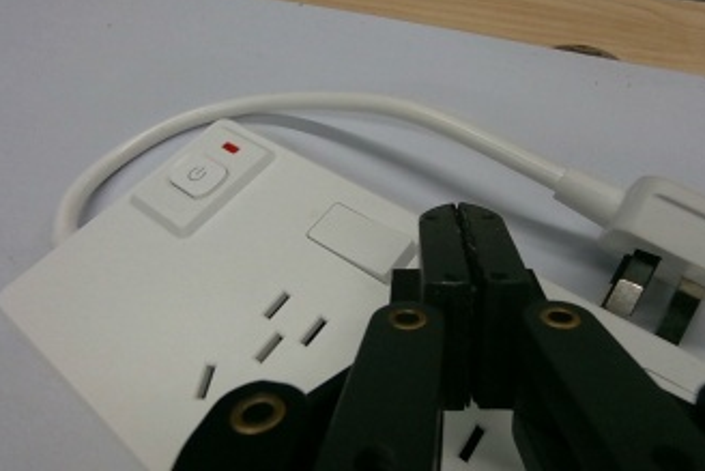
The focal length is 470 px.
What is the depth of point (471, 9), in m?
0.28
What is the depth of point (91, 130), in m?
0.20
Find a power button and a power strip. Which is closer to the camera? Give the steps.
Power button: at (196, 175), depth ≈ 14.4 cm
Power strip: at (213, 291), depth ≈ 12.1 cm
Comparison: 12.1 < 14.4
Closer to the camera: power strip
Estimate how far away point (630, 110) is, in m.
0.18
